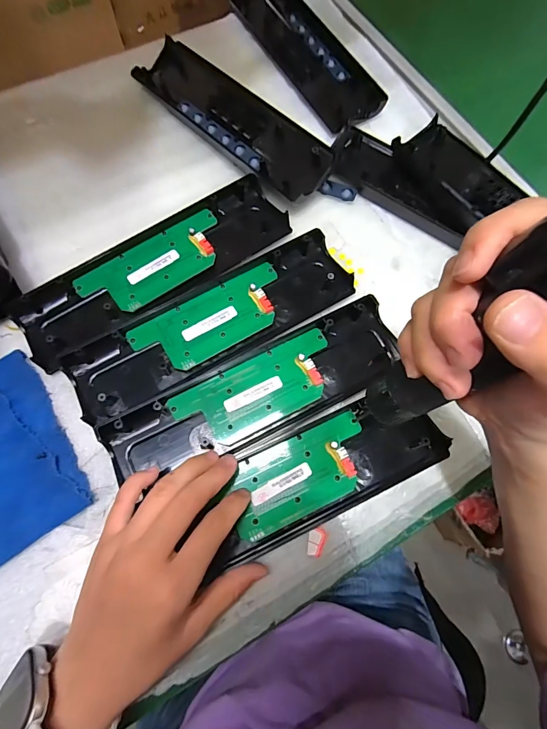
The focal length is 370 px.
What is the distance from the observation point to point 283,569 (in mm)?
270

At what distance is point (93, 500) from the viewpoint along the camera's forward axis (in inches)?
11.00

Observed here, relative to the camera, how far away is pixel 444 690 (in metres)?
0.323

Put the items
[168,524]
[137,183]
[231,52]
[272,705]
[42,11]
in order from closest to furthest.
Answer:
[168,524] < [272,705] < [137,183] < [231,52] < [42,11]

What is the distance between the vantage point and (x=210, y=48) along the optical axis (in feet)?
1.396

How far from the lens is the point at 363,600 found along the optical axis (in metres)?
0.423

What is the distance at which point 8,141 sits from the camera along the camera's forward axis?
390 mm

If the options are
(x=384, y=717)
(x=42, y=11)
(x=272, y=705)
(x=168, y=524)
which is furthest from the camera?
(x=42, y=11)

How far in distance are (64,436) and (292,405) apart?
0.181 meters

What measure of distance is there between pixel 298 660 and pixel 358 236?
1.309 ft

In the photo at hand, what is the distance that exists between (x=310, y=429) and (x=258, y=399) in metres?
0.047

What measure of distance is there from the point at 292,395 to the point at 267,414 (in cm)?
2.5

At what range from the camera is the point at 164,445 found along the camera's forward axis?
29.3cm

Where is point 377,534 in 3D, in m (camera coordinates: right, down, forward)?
(0.079, 0.130, 0.283)

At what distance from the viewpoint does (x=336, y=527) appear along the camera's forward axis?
282 mm

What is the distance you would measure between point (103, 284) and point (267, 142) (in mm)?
212

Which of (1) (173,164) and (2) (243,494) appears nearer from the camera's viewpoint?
(2) (243,494)

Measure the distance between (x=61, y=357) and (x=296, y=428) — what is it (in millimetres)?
195

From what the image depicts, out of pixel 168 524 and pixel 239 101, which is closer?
pixel 168 524

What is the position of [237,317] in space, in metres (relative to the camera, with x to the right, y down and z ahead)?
(-0.031, -0.040, 0.318)

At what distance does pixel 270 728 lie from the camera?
295 millimetres

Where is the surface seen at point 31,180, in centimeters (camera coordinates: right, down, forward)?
(-23.8, -18.1, 36.5)

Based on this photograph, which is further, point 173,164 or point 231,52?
point 231,52
